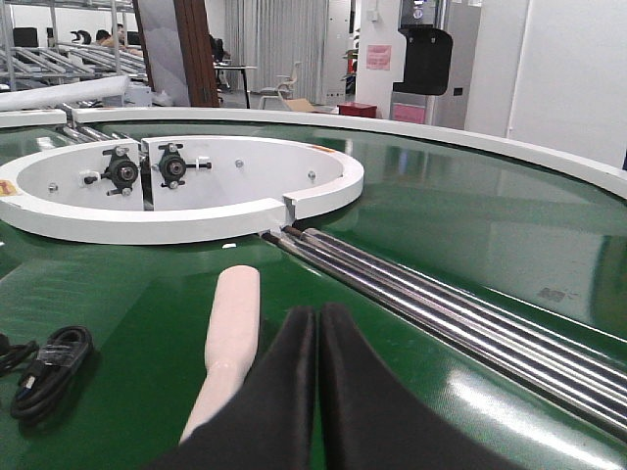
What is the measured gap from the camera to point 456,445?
0.063 metres

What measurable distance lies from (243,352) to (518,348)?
0.873 ft

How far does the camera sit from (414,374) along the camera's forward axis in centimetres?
40.6

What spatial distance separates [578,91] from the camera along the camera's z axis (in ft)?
10.354

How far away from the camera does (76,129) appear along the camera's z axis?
1.400 m

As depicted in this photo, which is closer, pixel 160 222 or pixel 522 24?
pixel 160 222

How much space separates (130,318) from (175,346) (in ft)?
0.227

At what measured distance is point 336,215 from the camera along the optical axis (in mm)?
793

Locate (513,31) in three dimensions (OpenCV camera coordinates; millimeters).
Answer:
(1382, -1287, 3378)

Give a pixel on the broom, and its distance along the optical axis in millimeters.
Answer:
(230, 328), 353 millimeters

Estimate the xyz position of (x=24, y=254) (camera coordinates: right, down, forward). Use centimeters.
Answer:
(-35.1, 4.4, 59.3)

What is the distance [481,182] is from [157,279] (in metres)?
0.724

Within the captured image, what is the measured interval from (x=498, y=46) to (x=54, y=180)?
333.6 cm

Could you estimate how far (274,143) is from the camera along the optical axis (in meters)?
1.152

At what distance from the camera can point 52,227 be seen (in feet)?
2.052

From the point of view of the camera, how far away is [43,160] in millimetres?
889

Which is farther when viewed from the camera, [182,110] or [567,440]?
[182,110]

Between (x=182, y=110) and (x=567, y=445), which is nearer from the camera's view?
(x=567, y=445)
